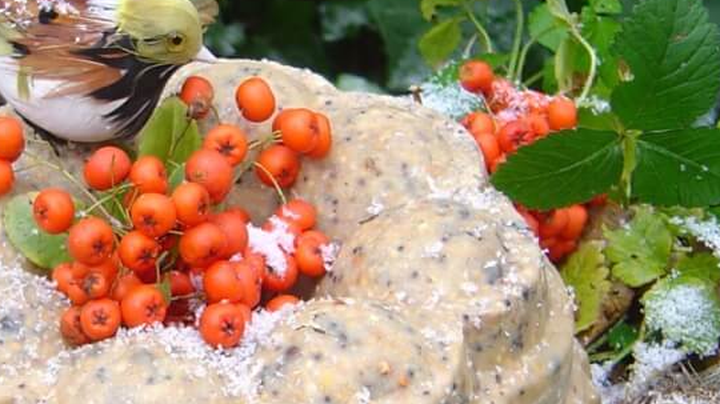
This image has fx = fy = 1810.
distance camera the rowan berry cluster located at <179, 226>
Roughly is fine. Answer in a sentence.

The camera sees the rowan berry cluster located at <179, 226> at a depth of 46 cm.

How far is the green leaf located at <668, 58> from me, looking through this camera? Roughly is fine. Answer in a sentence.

The depth at the green leaf located at <668, 58> is 48 cm.

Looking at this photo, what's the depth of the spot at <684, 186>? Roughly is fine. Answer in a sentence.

The photo places the spot at <684, 186> at a depth of 50 cm.

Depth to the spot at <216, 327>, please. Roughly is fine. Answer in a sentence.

The camera is separated from the spot at <216, 327> by 44 cm.

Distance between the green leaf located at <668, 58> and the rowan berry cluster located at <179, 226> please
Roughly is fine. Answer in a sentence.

Between the green leaf located at <668, 58> and the rowan berry cluster located at <179, 226>, the distance is 14 cm.

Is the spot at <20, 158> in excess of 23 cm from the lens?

yes

